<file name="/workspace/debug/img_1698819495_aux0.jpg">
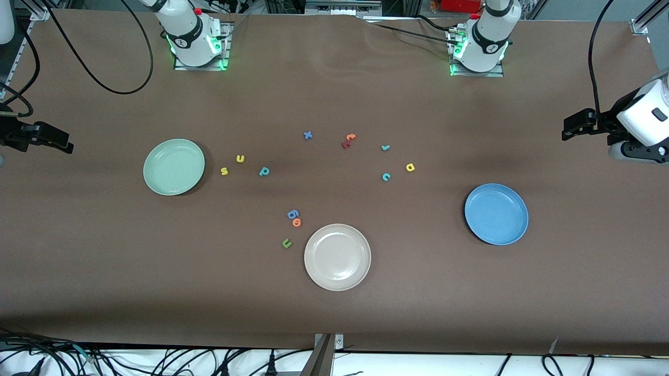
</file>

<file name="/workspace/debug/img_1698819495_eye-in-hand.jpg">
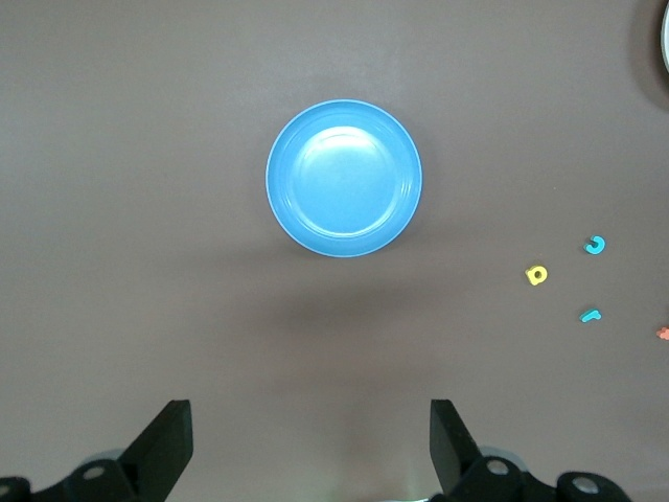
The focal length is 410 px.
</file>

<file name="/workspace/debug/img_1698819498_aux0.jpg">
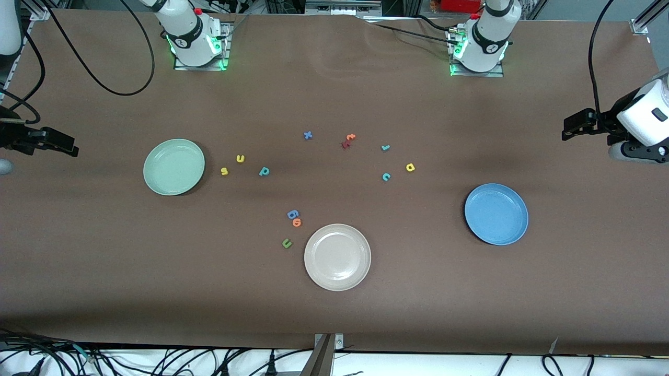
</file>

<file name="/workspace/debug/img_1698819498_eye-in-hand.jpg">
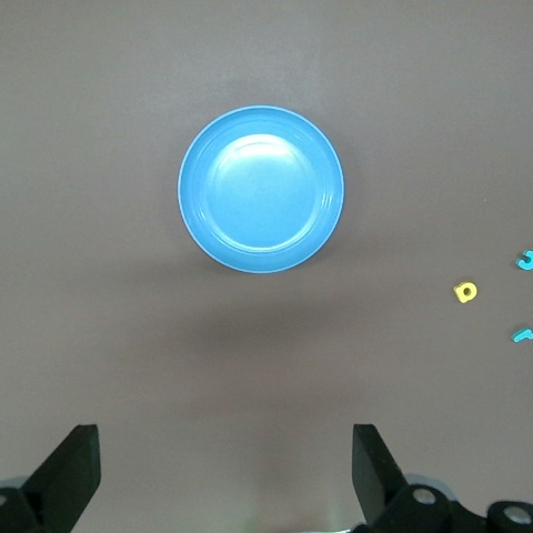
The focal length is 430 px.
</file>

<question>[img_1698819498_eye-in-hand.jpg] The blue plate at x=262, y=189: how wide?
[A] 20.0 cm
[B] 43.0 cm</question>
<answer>A</answer>
